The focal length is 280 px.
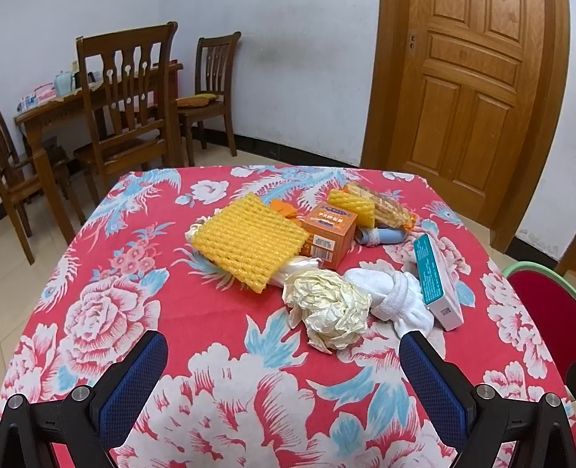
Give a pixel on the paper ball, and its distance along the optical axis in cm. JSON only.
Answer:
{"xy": [330, 302], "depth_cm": 18.9}

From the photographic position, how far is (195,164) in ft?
6.039

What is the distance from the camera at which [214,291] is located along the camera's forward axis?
0.248 meters

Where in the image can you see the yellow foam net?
(247,240)

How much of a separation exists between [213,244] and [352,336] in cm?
13.1

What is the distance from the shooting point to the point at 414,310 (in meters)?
0.204

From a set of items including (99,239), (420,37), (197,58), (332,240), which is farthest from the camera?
(197,58)

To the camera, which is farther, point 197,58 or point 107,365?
point 197,58

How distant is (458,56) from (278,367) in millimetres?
1658

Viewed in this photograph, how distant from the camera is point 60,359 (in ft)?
0.541

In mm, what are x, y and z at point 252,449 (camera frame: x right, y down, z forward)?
(-23, 139, 138)

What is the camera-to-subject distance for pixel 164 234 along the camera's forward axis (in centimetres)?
31.3

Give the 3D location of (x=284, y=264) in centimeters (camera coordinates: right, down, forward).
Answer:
(-0.3, 2.6, 23.7)

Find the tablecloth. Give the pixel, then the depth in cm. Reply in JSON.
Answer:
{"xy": [221, 416], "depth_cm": 15.5}

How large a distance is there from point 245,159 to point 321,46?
0.951 meters

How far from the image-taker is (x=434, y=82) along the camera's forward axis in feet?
3.993

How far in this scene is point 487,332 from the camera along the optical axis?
213 millimetres

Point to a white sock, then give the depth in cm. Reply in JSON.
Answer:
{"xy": [400, 298], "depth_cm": 20.2}

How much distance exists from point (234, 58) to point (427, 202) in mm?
1813

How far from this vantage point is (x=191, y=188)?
40.6cm

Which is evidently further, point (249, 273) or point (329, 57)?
point (329, 57)
